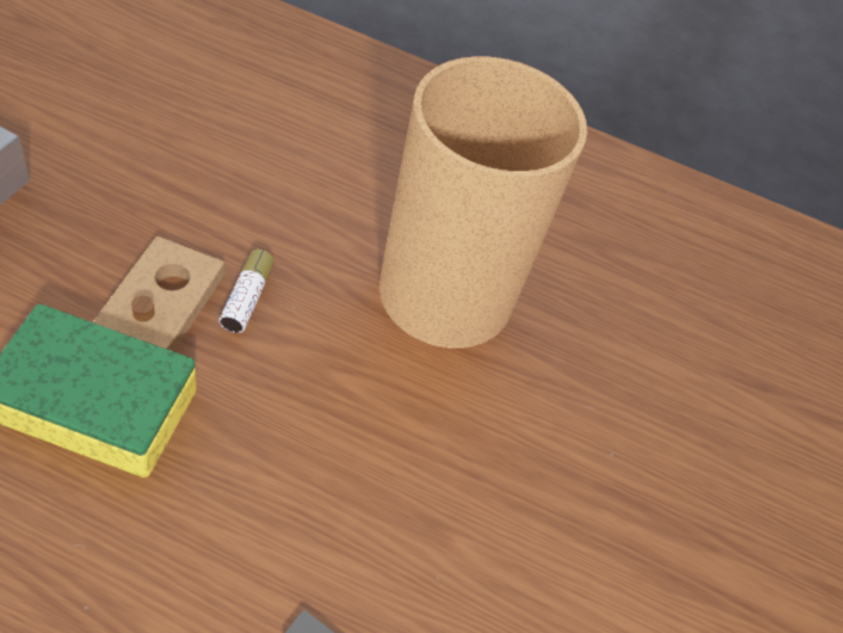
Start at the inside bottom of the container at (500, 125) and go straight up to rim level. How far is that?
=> 13.1 centimeters
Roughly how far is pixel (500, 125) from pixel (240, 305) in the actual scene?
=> 16.7 centimeters
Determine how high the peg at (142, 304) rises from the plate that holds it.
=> 0.8 centimeters
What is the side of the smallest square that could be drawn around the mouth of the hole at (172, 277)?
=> 1.9 centimeters
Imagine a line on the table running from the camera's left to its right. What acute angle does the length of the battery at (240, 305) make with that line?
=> 77 deg
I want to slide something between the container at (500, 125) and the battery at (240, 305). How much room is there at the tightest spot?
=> 6.1 centimeters
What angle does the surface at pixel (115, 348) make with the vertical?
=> 90 deg
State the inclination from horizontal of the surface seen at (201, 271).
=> 0 deg
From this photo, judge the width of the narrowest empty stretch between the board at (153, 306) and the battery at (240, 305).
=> 1.0 centimeters
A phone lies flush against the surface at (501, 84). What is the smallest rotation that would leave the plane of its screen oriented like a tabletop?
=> 90 deg
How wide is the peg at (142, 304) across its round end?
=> 1.1 centimeters
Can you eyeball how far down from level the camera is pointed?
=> 52 deg
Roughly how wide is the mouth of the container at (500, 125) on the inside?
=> 7.6 centimeters
